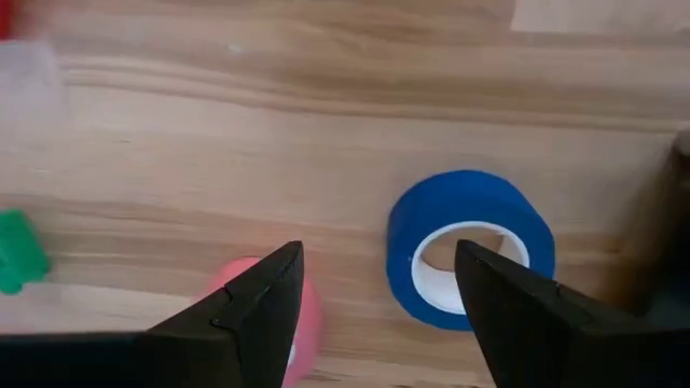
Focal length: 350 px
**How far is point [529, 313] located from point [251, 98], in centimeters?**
11.8cm.

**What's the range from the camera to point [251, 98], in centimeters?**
13.7cm.

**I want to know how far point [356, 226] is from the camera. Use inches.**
6.2in.

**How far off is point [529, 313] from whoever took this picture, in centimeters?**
7.0cm.

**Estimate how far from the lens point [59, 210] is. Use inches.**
6.7in.

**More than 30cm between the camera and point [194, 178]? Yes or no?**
No.

